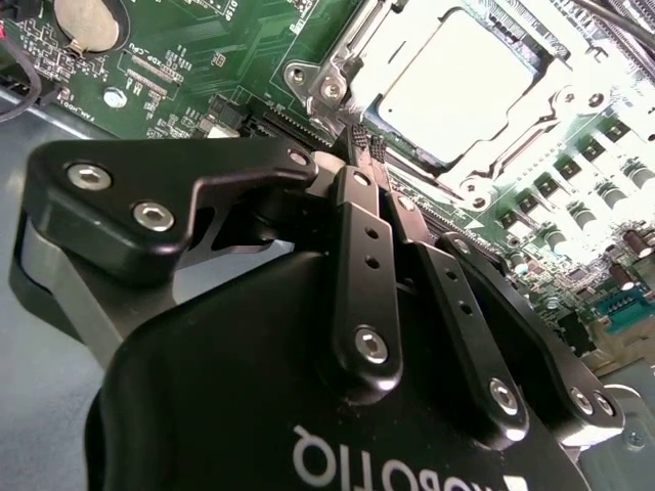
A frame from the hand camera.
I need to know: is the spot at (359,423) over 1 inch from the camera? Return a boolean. True
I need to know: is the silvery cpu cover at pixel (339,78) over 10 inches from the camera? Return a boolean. False
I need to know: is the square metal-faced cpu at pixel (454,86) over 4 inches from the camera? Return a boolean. True
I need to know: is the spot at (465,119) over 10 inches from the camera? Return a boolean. False
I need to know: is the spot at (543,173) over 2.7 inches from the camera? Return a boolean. True
